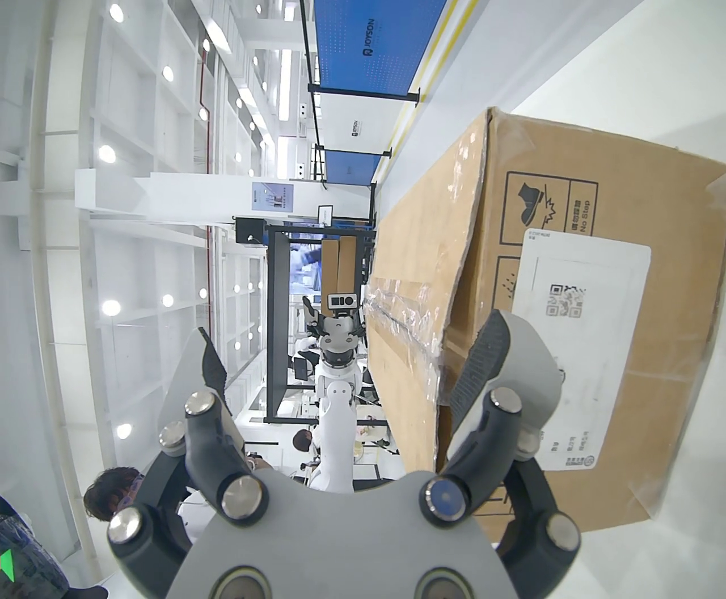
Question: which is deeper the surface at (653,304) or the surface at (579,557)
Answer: the surface at (579,557)

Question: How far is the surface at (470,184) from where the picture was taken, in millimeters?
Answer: about 131mm

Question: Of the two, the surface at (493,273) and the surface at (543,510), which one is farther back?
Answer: the surface at (493,273)

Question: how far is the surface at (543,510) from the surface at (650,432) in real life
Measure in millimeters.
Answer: about 165mm

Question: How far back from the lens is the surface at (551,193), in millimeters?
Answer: about 129mm

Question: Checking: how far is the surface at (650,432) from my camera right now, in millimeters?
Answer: about 159mm

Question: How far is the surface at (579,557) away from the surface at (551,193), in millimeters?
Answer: about 341mm

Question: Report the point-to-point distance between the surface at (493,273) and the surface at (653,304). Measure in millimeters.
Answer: about 100mm

